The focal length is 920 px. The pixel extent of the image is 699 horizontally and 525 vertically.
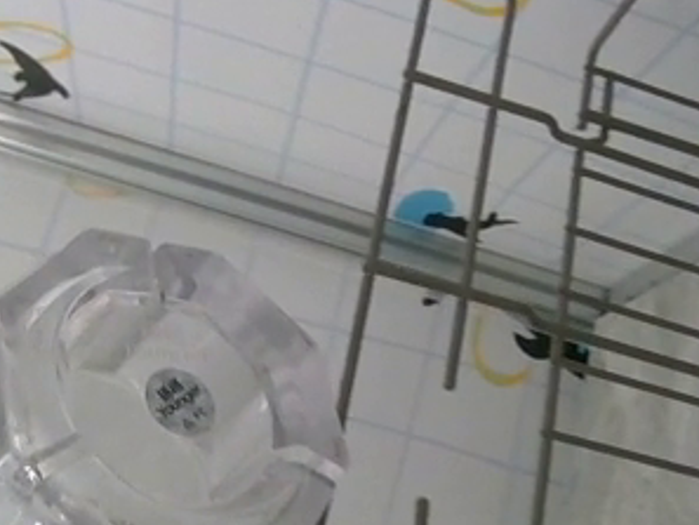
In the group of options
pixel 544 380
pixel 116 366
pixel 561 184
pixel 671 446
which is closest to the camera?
pixel 116 366

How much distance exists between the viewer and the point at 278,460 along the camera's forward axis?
153mm

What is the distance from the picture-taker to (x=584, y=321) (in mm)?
799

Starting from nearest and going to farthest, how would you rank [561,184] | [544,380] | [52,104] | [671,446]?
1. [671,446]
2. [561,184]
3. [52,104]
4. [544,380]

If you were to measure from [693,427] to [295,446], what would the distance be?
1.511 feet

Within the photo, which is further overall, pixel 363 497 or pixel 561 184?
pixel 363 497

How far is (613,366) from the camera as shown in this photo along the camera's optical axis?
0.699 meters

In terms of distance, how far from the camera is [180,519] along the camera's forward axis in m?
0.136

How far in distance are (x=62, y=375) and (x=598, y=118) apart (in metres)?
0.315

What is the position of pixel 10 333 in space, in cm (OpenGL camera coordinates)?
(-5.1, -1.1, -13.6)

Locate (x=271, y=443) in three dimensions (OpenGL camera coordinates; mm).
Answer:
(-13, -31, -154)

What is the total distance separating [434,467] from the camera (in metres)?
0.749

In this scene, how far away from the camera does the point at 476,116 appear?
606 millimetres

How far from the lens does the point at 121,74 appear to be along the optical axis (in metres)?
0.662

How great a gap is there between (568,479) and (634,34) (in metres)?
0.353

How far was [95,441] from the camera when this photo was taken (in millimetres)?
136

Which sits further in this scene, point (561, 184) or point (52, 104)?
point (52, 104)

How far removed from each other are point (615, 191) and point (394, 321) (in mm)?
223

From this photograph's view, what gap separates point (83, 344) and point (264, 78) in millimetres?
501

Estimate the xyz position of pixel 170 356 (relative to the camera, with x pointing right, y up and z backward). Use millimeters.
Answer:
(-30, -16, -152)

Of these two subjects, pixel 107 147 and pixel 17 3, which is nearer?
pixel 17 3

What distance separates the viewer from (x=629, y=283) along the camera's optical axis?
744 millimetres

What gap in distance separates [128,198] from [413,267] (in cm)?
24.2
